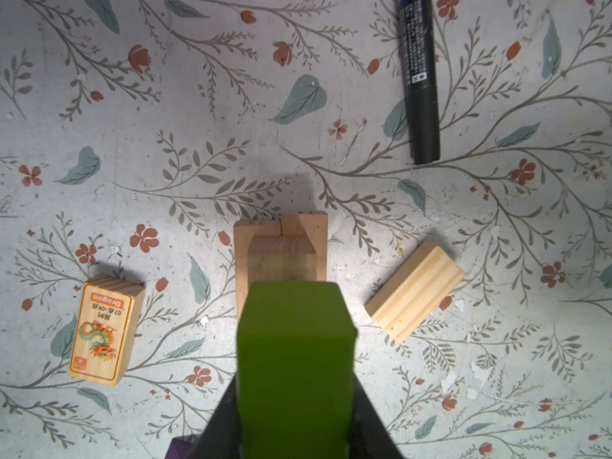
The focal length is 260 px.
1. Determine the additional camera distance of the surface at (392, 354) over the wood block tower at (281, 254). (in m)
0.085 m
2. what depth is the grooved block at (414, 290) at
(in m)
0.167 m
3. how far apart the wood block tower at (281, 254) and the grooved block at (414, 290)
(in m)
0.102 m
